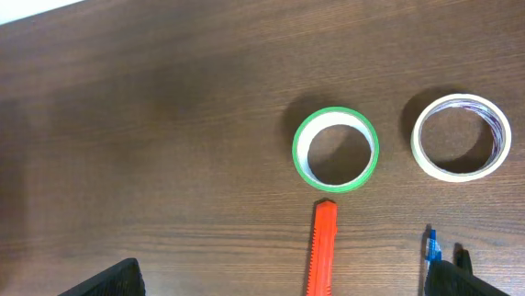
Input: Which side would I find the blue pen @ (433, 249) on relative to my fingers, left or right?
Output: right
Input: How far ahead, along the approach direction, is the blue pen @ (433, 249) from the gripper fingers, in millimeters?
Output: 178 millimeters
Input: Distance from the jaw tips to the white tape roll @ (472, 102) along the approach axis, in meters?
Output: 0.24 meters
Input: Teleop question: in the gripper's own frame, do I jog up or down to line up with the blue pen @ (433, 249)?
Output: down
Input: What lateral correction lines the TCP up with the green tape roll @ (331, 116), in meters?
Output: 0.05 meters to the right
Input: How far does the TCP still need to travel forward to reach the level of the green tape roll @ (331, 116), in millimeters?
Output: 247 millimeters
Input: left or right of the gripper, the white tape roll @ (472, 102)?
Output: right
